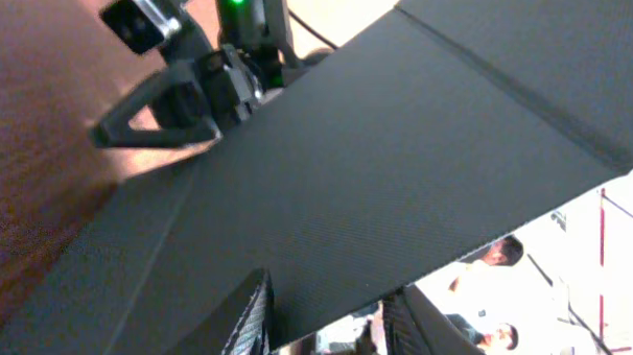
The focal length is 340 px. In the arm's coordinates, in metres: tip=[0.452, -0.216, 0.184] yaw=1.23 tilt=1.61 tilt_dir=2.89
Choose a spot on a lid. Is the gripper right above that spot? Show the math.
Lid: at (413, 167)
Where the gripper would land: (326, 287)
Error right in the image: about -0.017 m (measured parallel to the ground, though from here the point appears right of the landing spot)
Error up in the image: about 0.021 m
Image right, in the arm's axes = (cos(yaw), sin(yaw)) = (cos(1.23), sin(1.23)) = (0.334, 0.942)
Image up, in the arm's axes = (-sin(yaw), cos(yaw)) = (-0.942, 0.334)
Move = error right * image right + error up * image up = -0.017 * (0.334, 0.942) + 0.021 * (-0.942, 0.334) = (-0.025, -0.009) m
New position = tip + move = (0.452, -0.216) + (-0.025, -0.009) = (0.427, -0.225) m
Distance to move = sqrt((-0.025)^2 + (-0.009)^2) = 0.027 m
Lined up (within 0.02 m)? 0.027 >= 0.02, so no
